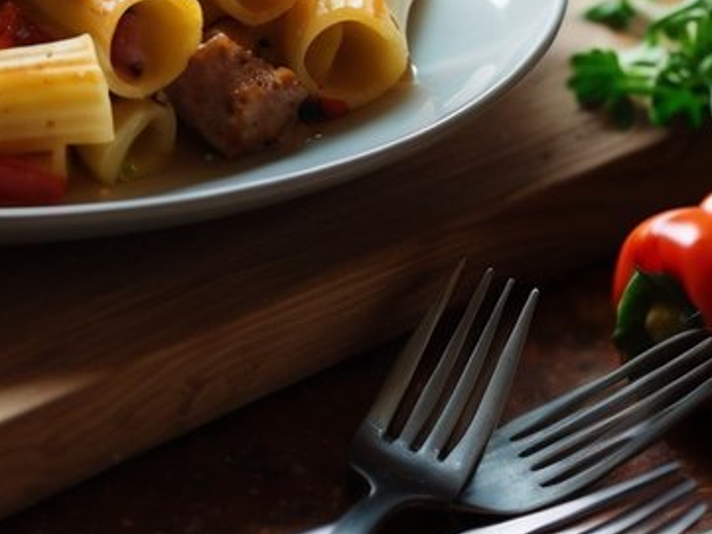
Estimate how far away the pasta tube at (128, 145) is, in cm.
119.5
